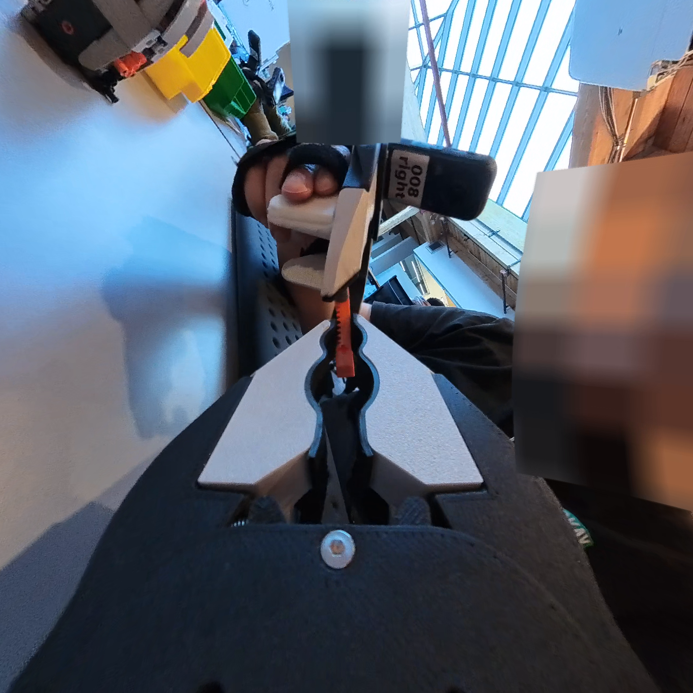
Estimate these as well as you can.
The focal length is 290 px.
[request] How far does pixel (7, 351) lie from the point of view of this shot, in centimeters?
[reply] 10.1
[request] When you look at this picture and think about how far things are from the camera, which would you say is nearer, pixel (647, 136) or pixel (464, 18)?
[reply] pixel (647, 136)
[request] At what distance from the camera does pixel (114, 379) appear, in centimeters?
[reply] 13.0
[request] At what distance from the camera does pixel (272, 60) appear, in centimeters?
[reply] 277.6
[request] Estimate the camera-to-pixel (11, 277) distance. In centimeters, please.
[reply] 11.4
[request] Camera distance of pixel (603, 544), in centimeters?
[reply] 24.9
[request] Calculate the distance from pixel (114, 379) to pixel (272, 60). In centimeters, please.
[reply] 386.0
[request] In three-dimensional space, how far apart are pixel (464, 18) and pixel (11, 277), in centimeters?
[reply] 758.3
